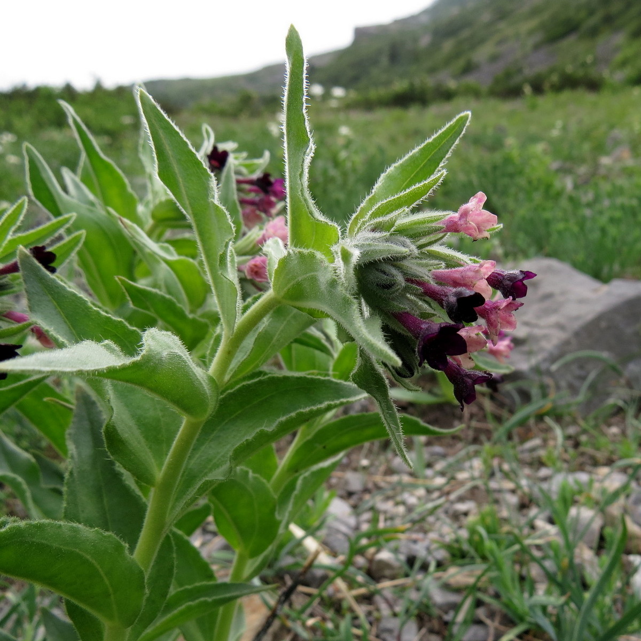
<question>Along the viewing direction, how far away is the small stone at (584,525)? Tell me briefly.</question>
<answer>Approximately 453 mm.</answer>
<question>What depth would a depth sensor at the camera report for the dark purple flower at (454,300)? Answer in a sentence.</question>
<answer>The dark purple flower at (454,300) sits about 220 mm away.</answer>
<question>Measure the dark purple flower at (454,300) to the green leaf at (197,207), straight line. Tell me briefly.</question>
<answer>Best guess: 76 mm.</answer>
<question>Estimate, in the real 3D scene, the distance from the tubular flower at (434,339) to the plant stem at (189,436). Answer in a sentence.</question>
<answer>They're about 74 mm apart.</answer>
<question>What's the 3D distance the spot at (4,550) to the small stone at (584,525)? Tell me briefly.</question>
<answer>Close to 321 mm.</answer>
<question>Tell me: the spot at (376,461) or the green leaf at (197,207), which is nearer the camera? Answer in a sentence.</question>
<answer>It's the green leaf at (197,207).</answer>
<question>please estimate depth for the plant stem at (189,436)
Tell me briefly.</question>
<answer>Roughly 245 mm.</answer>
